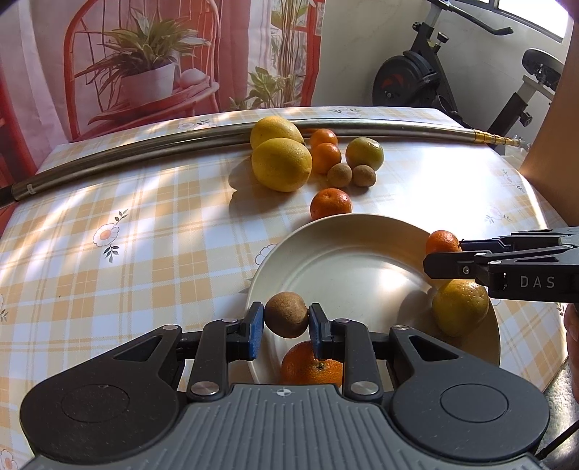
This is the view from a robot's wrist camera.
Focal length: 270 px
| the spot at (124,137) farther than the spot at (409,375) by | 31 cm |
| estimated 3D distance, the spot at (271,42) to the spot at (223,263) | 81 cm |
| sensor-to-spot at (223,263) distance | 22 cm |
